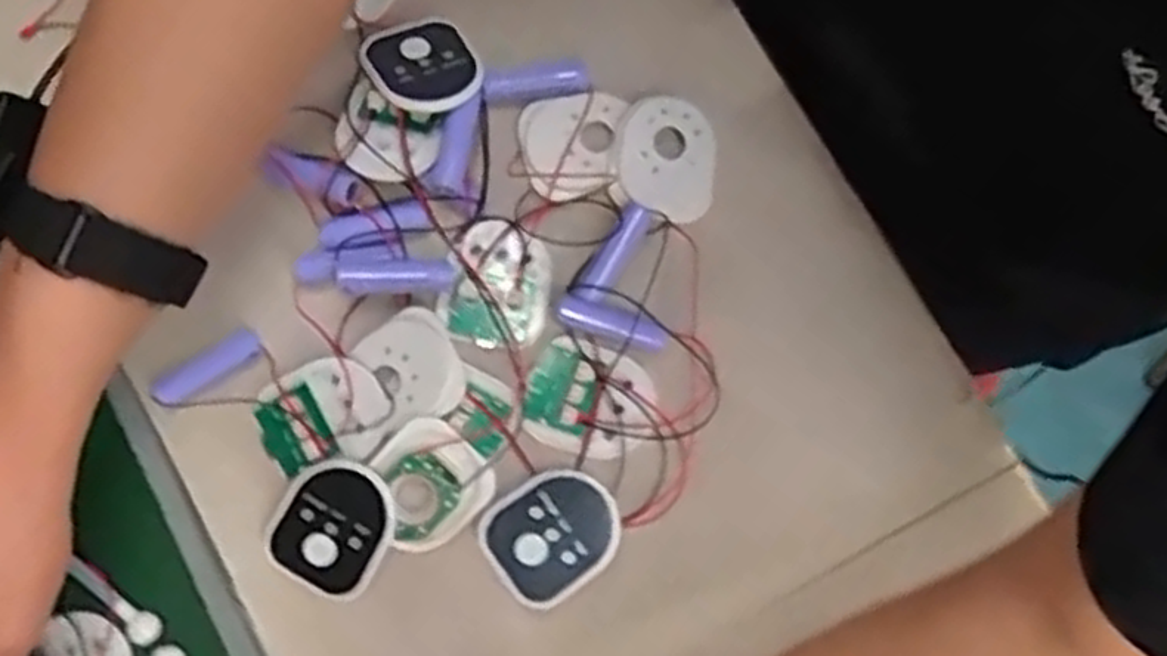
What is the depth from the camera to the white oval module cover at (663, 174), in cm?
47.8
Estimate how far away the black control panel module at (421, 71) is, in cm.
47.5
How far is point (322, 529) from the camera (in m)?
0.441
